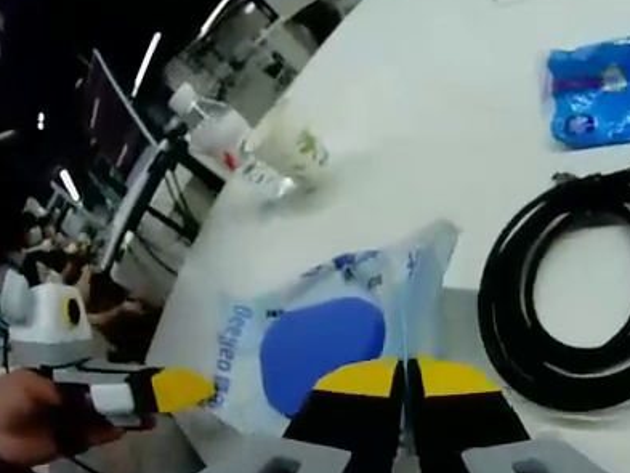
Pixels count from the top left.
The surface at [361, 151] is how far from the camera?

0.333m.

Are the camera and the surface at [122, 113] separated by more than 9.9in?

Yes.

